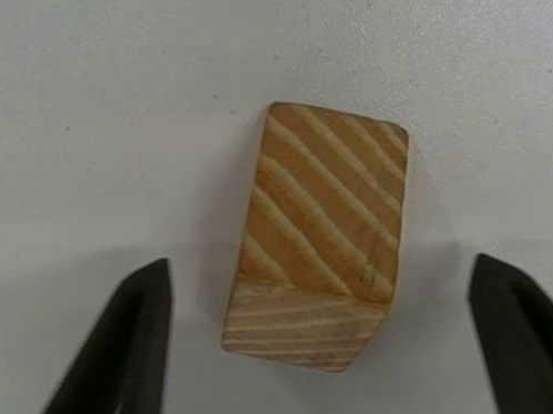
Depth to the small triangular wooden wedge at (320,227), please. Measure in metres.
Depth: 0.116 m.
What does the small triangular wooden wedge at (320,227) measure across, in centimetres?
Looks like 2.6 cm.
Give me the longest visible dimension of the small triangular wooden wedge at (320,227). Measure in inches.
Maybe 1.9 in.
